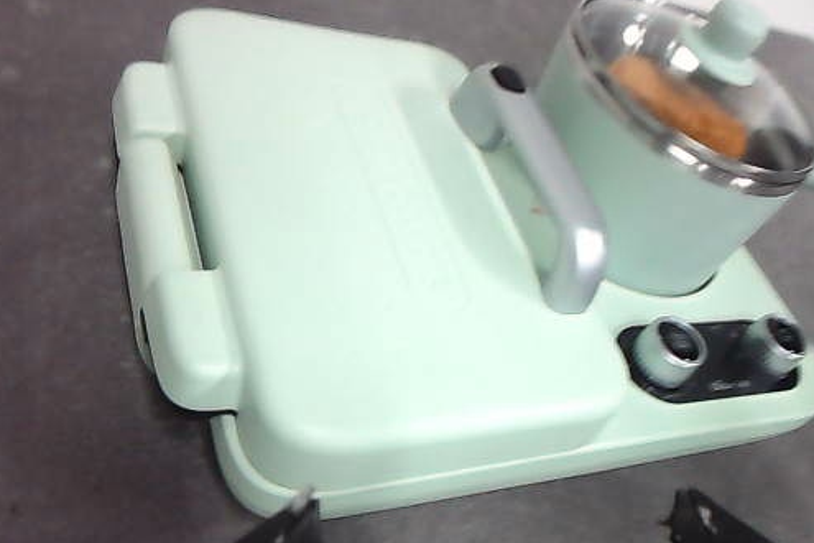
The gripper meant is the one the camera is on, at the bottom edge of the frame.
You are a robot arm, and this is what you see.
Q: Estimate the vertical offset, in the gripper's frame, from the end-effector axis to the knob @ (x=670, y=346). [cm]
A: 6.4 centimeters down.
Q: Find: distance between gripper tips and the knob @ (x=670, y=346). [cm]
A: About 26.6 centimeters.
